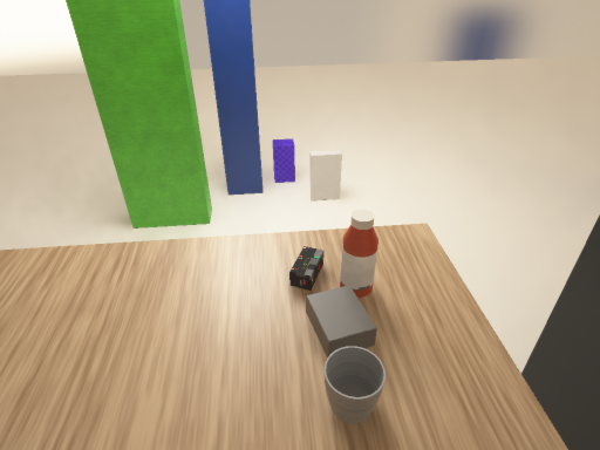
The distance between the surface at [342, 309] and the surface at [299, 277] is 9.4cm.
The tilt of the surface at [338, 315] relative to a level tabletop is 0 deg.
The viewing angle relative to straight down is 55 deg.
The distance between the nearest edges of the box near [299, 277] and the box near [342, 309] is 3.8cm.
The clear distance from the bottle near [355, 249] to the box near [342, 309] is 1.2cm.
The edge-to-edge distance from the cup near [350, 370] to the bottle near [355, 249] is 13.4cm.
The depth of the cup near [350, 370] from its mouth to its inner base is 5.4cm.
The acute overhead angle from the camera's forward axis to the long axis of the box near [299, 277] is 20 deg.
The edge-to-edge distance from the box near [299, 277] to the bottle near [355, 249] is 3.6cm.
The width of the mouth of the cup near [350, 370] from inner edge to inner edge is 5.9cm.
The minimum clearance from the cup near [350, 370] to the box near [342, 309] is 3.2cm.
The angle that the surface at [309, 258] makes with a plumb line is 90 deg.
